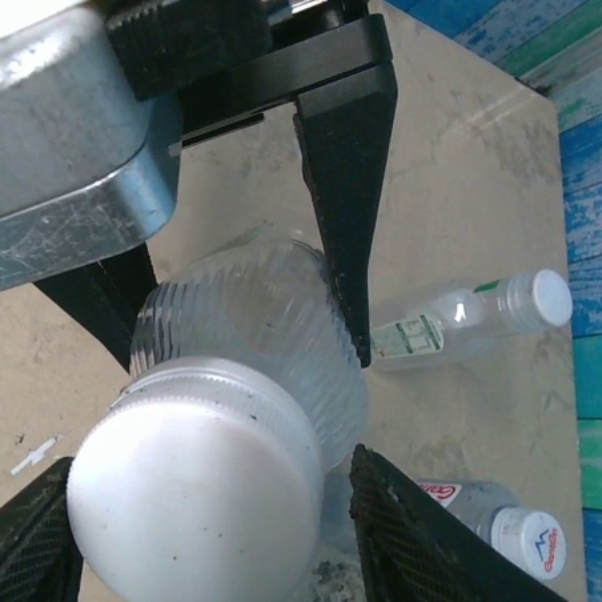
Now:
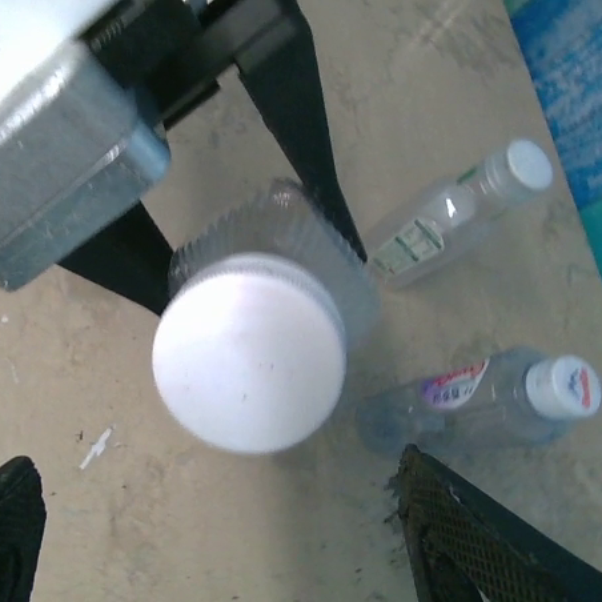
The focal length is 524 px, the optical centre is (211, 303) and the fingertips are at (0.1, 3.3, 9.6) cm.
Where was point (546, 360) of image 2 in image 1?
[519, 508]
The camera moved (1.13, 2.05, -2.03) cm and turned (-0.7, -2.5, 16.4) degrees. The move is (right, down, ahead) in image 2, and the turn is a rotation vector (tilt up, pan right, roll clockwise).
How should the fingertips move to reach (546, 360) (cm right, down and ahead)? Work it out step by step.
In image 1: (519, 508)
Lens distortion: small
Corrected for the turn = (519, 508) rotated by (0.7, 2.5, -16.4) degrees = (595, 406)
Parallax in x = 595 - 546 = 49 px
Pixels from centre = 595 - 211 = 384 px
Depth = (focal length * move right - pixels from centre * move ahead) / parallax = (524 * 1.13 - 384 * (-2.03)) / 49 = (592.12 - (-779.52)) / 49 = 1371.64 / 49 = 28.0 cm
Right of the camera ≈ 18.1 cm
Down from the camera ≈ 3.1 cm
Offset = (right, down, depth) - fingertips = (18.1, 3.1, 28.0) - (0.1, 3.3, 9.6) = (18.0, -0.2, 18.4) cm
Would closing now pinch that exact spot? no
